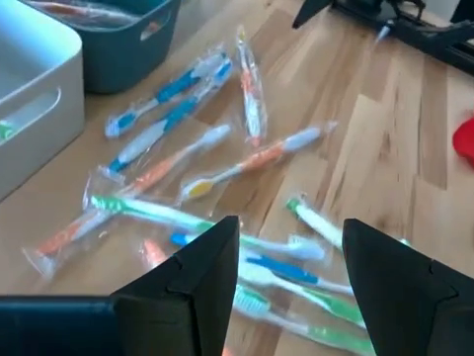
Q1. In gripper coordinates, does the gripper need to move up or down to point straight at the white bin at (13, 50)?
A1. up

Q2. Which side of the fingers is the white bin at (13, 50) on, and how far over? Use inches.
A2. 8.6 inches left

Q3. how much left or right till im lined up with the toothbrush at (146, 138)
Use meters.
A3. 0.116 meters left

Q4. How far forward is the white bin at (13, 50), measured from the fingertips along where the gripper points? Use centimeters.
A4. approx. 18.7 centimeters

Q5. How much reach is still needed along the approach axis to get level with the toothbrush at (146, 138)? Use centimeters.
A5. approx. 19.1 centimeters

